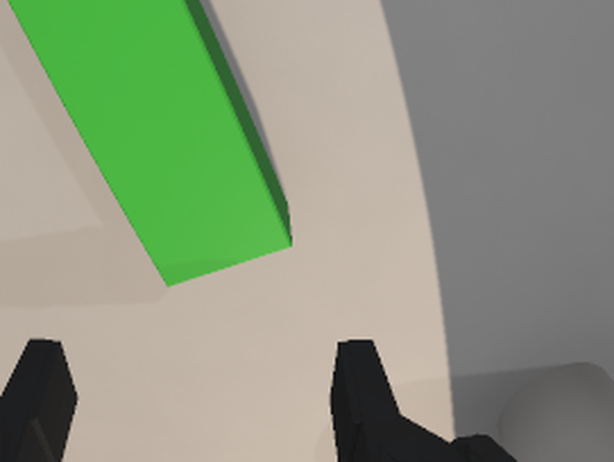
Query: Need the farther of the block at [155, 100] and pixel [250, 107] from the camera.
Result: pixel [250, 107]
Query: For the log: distance between pixel [436, 426] and pixel [114, 336]? (in millimetres)
Result: 144
Query: Estimate the true distance between pixel [128, 374] and the block at [155, 100]. (in millimetres)
Result: 123
Query: Which of pixel [436, 426] and pixel [449, 304] is at the front, depth-wise?
Result: pixel [449, 304]
